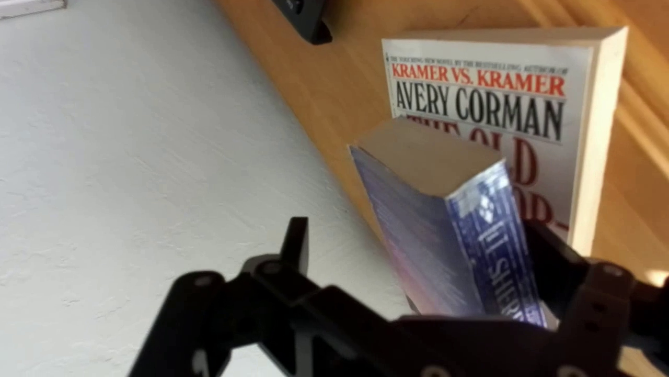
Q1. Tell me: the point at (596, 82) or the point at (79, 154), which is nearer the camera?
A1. The point at (596, 82) is the nearer one.

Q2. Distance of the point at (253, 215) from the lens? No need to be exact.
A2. 340 mm or so.

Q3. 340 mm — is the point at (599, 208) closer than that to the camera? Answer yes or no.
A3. yes

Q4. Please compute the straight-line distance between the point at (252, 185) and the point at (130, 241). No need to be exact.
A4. About 107 mm.

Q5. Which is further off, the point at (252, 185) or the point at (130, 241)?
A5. The farther one is the point at (252, 185).

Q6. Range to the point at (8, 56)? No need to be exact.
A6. Around 324 mm.

